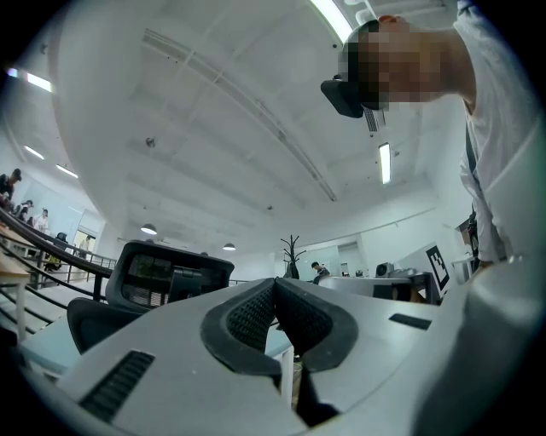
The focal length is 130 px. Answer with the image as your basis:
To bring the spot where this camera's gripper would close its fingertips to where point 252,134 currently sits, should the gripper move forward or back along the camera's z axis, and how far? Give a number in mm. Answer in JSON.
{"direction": "forward", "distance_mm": 2564}

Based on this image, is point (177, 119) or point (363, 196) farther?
point (363, 196)

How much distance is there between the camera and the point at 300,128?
8.333ft

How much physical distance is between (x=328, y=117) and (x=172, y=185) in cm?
476.8

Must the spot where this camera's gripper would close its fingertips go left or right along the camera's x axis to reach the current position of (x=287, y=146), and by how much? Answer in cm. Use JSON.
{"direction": "right", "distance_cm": 33.4}

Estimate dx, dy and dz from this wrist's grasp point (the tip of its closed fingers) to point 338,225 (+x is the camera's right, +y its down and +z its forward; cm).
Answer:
(243.2, 25.9, 443.2)

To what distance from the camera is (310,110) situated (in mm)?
2167

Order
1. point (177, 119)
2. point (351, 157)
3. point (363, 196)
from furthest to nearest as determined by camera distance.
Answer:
1. point (363, 196)
2. point (351, 157)
3. point (177, 119)

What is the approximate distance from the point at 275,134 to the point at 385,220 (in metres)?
4.42

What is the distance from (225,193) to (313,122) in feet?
10.95

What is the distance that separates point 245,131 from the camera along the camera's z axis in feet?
8.46

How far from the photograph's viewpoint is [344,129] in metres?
2.45

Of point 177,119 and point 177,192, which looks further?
point 177,192

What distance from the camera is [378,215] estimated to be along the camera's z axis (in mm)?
3814

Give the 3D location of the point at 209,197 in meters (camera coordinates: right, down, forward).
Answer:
(-2.263, -0.675, 4.264)

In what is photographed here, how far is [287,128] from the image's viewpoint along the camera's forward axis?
8.326ft

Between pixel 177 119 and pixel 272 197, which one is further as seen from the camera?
pixel 272 197

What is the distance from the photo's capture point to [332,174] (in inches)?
149.36

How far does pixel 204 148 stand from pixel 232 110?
1.22 m

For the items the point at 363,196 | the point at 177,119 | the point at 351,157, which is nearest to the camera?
the point at 177,119

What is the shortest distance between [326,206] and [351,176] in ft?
5.19

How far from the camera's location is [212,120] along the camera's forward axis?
87.58 inches

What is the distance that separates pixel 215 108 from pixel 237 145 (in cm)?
99.2

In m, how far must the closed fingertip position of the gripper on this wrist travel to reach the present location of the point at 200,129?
3.45

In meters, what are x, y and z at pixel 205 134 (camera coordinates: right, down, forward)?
(-1.580, -1.909, 2.486)

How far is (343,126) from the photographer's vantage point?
2.40 meters

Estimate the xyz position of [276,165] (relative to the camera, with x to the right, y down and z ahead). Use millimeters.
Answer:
(97, -1454, 3486)
